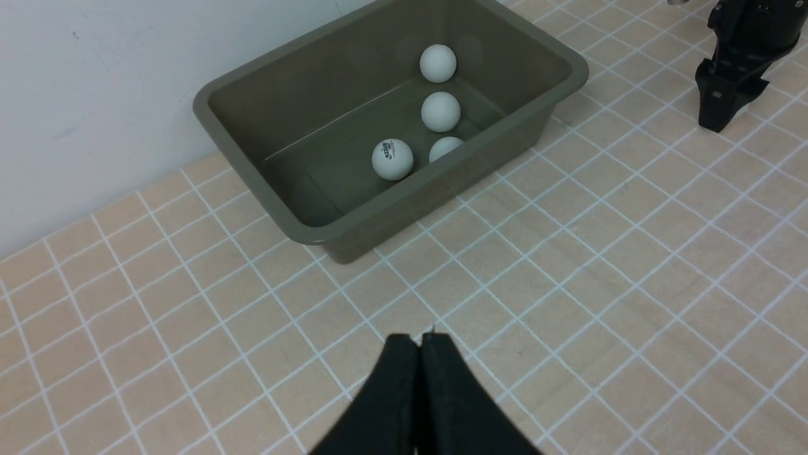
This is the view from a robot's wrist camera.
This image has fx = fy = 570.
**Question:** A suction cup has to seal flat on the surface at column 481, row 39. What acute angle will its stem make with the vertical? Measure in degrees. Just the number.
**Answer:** 80

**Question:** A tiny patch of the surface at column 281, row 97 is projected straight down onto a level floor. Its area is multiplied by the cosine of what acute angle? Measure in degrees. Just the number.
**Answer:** 82

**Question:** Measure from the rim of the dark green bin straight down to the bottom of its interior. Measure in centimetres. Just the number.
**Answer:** 9

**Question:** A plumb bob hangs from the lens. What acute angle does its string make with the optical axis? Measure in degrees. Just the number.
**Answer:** 38

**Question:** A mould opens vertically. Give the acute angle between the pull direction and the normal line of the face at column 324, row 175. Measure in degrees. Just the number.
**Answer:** 1

